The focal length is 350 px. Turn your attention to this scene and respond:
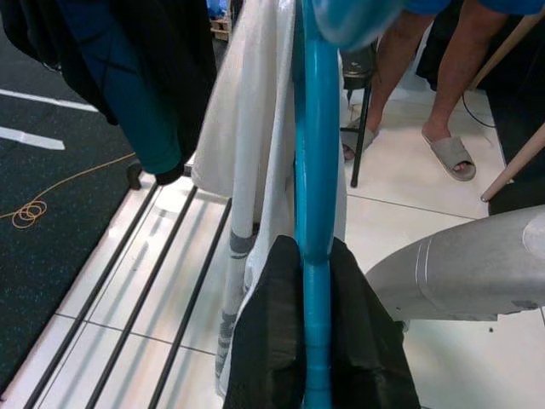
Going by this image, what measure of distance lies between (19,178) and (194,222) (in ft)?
1.780

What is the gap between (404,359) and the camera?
0.217 ft

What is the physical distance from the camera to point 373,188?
105.2cm

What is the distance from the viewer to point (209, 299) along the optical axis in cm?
80.9

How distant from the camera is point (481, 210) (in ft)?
3.378

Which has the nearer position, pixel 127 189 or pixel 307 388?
pixel 307 388

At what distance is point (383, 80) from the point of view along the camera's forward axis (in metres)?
1.075

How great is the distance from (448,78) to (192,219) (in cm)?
90.2

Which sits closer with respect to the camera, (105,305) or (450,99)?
(105,305)

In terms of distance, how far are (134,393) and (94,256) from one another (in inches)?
13.73

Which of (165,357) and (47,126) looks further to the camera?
(47,126)

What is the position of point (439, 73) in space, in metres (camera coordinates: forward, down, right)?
(1.109, -0.420, 0.544)

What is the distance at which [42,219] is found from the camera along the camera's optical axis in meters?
0.914

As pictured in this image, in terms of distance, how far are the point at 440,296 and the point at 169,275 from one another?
26.35 inches

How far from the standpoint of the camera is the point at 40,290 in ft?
2.597

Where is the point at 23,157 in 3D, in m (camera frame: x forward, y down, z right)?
(1.055, -0.141, -0.762)

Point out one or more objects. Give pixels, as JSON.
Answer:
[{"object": "hanger", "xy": [317, 169]}]

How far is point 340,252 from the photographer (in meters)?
0.083
